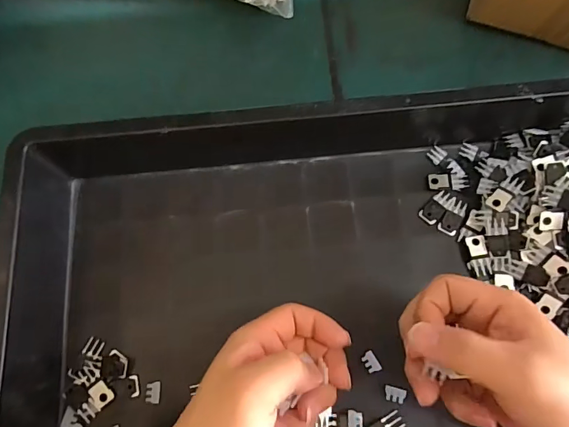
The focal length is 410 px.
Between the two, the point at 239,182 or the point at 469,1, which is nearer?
the point at 239,182

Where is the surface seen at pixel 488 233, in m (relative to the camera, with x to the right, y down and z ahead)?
(0.174, 0.017, 0.352)

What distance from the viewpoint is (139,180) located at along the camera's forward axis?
376mm

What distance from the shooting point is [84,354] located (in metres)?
0.335

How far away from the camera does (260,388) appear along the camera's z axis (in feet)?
0.715

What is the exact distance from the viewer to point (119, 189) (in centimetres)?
37.3

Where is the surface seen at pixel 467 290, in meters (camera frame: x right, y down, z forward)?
(0.113, 0.047, 0.254)

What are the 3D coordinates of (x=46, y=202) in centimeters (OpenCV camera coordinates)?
(-19.7, -1.0, 34.1)

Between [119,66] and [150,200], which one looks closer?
[150,200]

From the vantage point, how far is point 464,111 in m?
0.392

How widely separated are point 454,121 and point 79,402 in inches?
16.03

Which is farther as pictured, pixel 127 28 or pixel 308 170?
pixel 127 28

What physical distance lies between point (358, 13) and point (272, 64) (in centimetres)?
10.8

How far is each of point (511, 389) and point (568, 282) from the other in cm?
16.1

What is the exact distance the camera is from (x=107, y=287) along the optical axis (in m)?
0.355

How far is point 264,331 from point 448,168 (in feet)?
0.749

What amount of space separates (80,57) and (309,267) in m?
0.341

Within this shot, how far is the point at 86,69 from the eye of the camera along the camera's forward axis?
17.59 inches

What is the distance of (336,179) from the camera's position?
381 mm

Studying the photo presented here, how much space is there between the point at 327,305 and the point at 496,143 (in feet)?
0.727

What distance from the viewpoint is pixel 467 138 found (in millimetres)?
390
